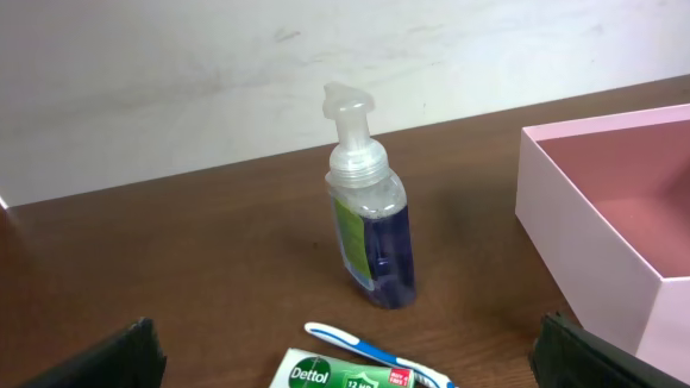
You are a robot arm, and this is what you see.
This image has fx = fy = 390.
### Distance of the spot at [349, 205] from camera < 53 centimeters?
yes

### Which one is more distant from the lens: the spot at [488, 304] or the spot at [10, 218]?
the spot at [10, 218]

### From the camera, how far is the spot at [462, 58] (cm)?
57.6 centimeters

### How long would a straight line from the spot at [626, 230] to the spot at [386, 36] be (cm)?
38.8 centimeters

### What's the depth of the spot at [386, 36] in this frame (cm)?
55.4 centimeters

